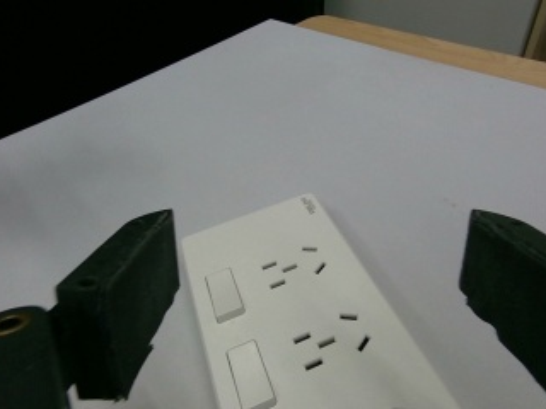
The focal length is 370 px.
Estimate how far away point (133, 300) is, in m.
0.075
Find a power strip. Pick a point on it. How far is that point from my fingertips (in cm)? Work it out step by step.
Where the fingertips would meet: at (315, 225), depth: about 11.2 cm
Power strip: at (309, 346), depth: about 16.0 cm
Ahead = object depth - fingertip depth = 16.0 - 11.2 = 4.8 cm
Right of the fingertips: about 0.1 cm
Down from the fingertips: about 5.5 cm
Total distance = sqrt(ahead^2 + right^2 + down^2) = sqrt(4.8^2 + 0.1^2 + 5.5^2) = 7.3 cm
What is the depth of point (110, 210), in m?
0.278
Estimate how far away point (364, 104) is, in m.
0.339
